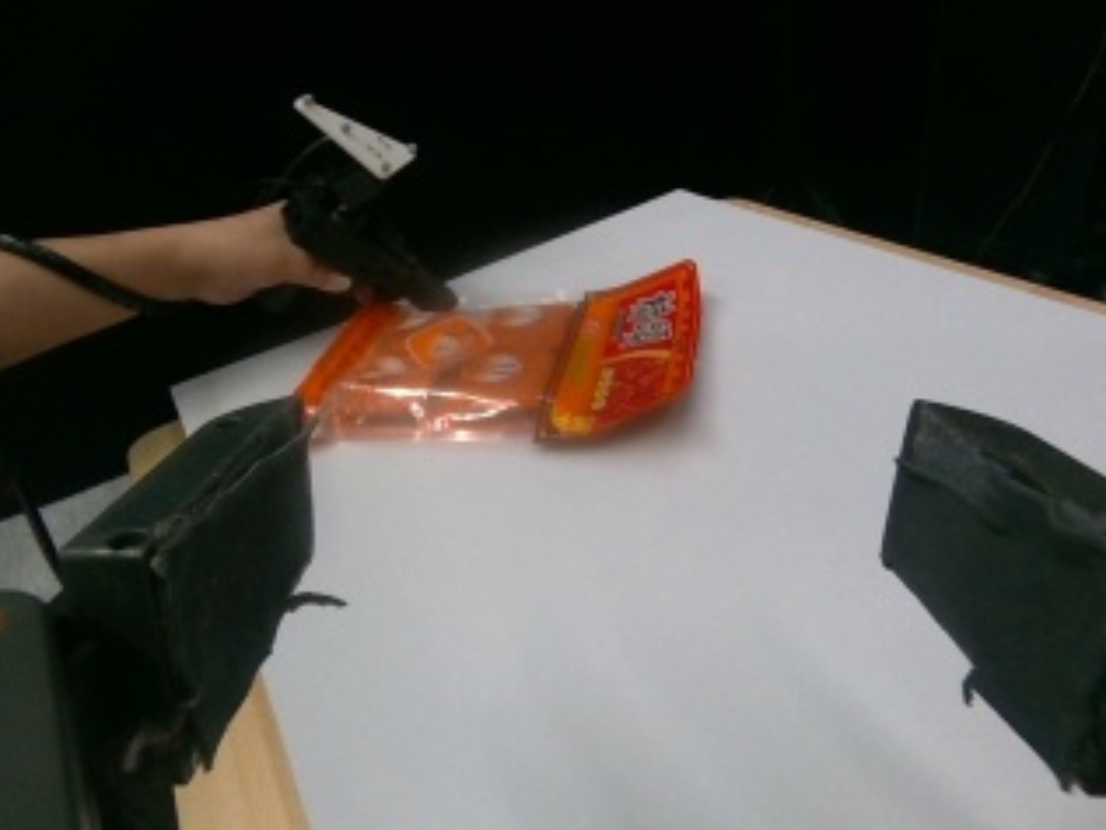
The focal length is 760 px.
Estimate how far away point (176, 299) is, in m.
0.541
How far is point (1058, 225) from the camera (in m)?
1.446
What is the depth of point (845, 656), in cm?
29.2
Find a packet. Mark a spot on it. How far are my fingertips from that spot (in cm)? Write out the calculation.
Where the fingertips would meet: at (583, 453), depth ≈ 11.2 cm
Packet: at (547, 369), depth ≈ 49.7 cm
Ahead = object depth - fingertip depth = 49.7 - 11.2 = 38.5 cm
Right of the fingertips ≈ 0.7 cm
Down from the fingertips ≈ -3.2 cm
Total distance = sqrt(ahead^2 + right^2 + down^2) = sqrt(38.5^2 + 0.7^2 + (-3.2)^2) = 38.6 cm
